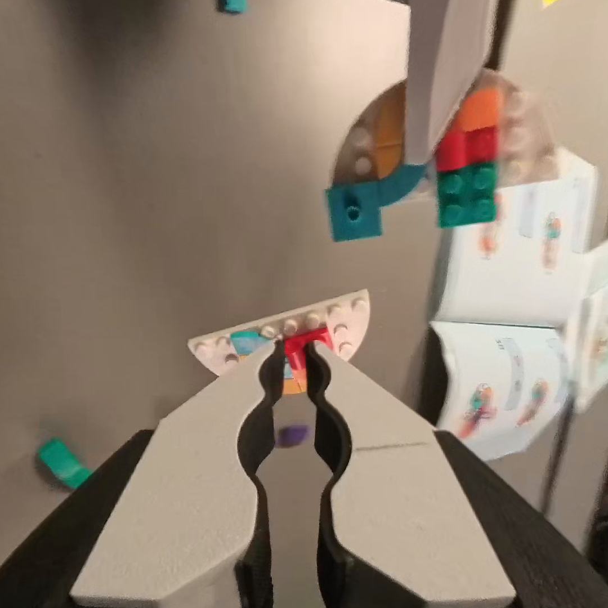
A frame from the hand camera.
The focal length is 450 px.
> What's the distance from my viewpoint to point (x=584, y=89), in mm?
Depth: 362 mm.
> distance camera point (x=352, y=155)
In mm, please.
Looks like 142 mm.
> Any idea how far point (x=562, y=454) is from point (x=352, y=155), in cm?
About 46.5 cm, straight-line.
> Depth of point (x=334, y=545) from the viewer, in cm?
It's 6.6 cm away.
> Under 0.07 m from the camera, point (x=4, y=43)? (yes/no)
No
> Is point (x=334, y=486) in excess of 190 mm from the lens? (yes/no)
No
